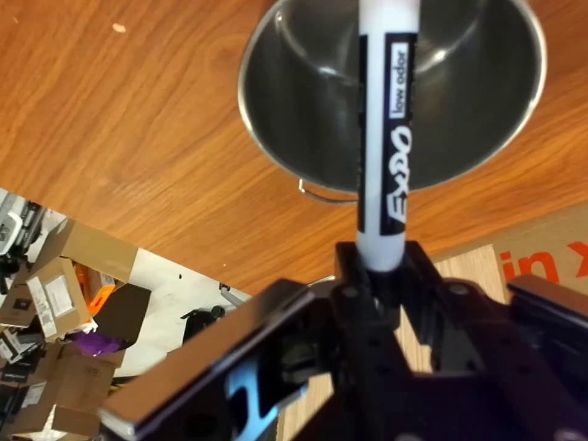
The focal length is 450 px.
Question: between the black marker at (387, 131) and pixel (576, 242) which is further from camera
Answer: Pixel (576, 242).

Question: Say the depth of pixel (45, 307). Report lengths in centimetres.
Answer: Roughly 153.6 centimetres.

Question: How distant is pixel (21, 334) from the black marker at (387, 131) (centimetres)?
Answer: Roughly 243.2 centimetres.

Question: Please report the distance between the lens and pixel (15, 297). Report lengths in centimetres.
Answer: Roughly 208.2 centimetres.

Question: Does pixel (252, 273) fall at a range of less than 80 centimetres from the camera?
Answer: Yes.

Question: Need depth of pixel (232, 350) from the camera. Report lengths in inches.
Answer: Roughly 4.0 inches.

